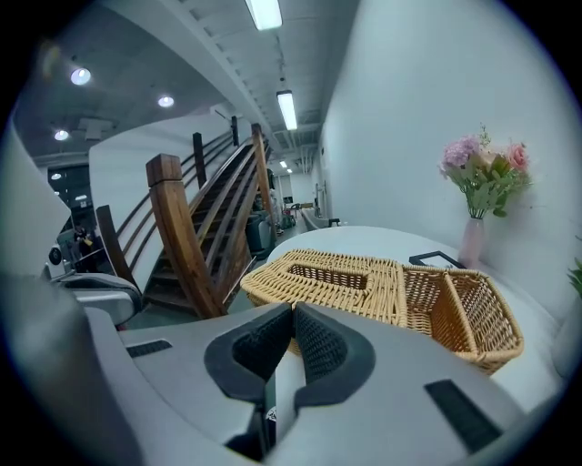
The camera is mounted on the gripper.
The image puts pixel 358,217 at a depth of 1.27 m.
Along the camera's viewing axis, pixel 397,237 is 0.45 m out.
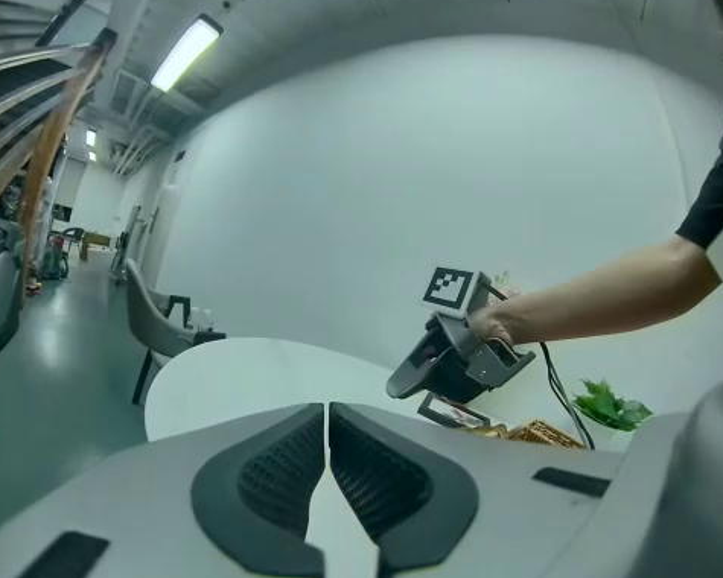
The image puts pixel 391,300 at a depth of 0.73 m.
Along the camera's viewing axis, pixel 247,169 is 1.25 m out.
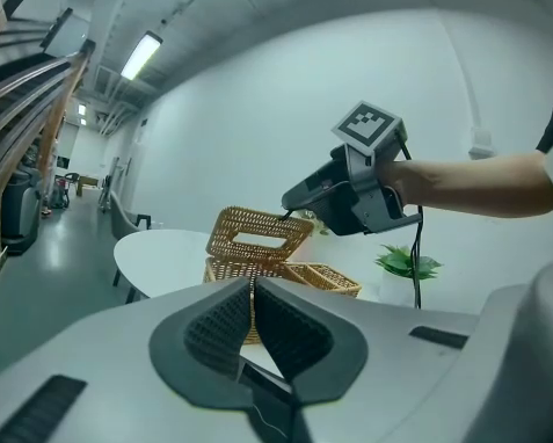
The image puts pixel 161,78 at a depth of 2.05 m.
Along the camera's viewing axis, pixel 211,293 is 0.09 m out.
